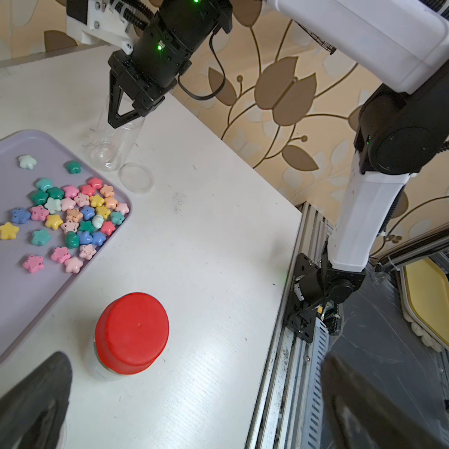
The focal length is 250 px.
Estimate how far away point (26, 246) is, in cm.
34.5
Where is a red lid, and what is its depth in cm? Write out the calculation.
Pixel: (131, 328)
Edges: (105, 309), (157, 356)
Size in pixels = sqrt((157 - 105)^2 + (356 - 309)^2) = 70 px
Real size ≈ 6.5 cm
Distance = focal length * real size / size in pixels = 250 * 6.5 / 70 = 23.2 cm
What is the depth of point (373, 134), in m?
0.306
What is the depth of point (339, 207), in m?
0.749
